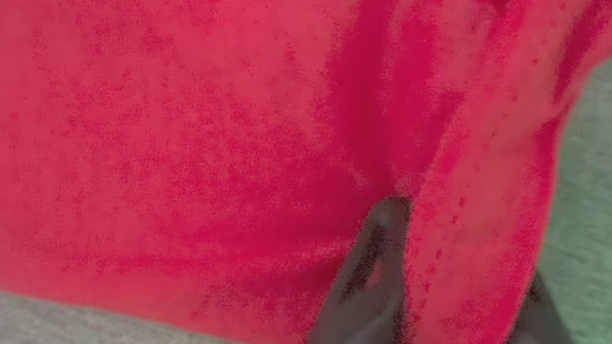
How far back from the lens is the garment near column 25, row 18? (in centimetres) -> 10.4cm or so.
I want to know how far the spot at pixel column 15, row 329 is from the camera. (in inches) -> The spot at pixel column 15, row 329 sits about 4.6in away.
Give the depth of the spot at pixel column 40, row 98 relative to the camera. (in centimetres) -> 10.5cm.
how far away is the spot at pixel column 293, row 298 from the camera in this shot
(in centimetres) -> Its depth is about 9.5cm.
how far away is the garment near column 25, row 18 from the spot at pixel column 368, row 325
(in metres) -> They're about 0.077m apart.
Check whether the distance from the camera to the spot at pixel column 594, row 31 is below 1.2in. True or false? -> False.
